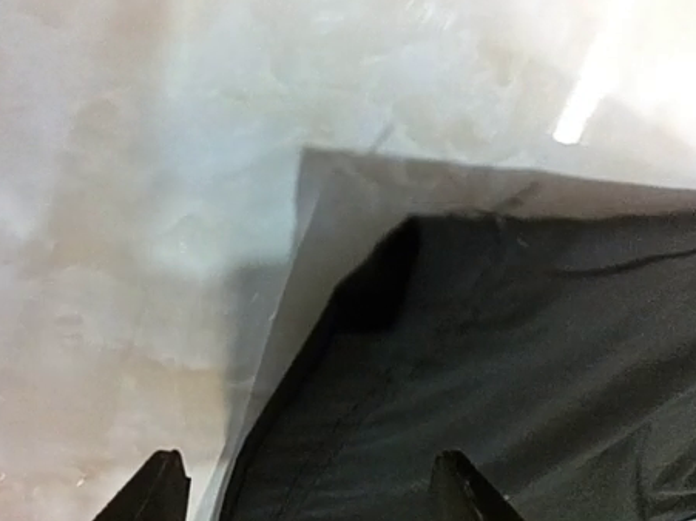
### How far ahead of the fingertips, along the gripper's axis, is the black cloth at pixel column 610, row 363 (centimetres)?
6.2 centimetres

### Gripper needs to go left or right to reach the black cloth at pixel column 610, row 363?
Right

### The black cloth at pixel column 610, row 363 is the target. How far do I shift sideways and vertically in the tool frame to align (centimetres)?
Right: 10.9 centimetres and down: 3.2 centimetres

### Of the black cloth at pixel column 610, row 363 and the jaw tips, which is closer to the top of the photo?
The black cloth at pixel column 610, row 363

